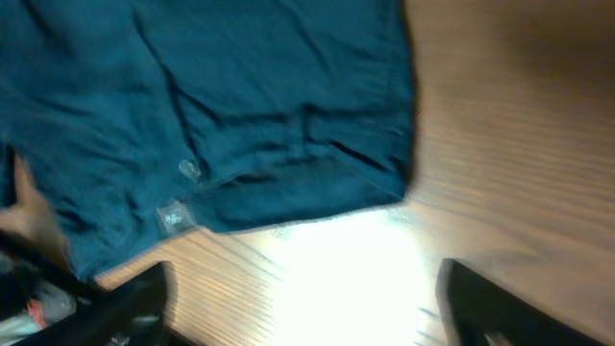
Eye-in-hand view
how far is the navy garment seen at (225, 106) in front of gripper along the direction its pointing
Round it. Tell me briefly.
About 20 cm, forward only.

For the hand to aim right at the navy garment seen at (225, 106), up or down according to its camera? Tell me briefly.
Up, in the image.

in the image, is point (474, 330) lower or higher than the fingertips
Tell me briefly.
Point (474, 330) is lower in the image.

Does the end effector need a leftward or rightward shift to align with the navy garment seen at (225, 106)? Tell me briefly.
Looks like left.

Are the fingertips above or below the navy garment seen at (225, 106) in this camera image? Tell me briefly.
The fingertips appear below the navy garment seen at (225, 106) in the camera image.

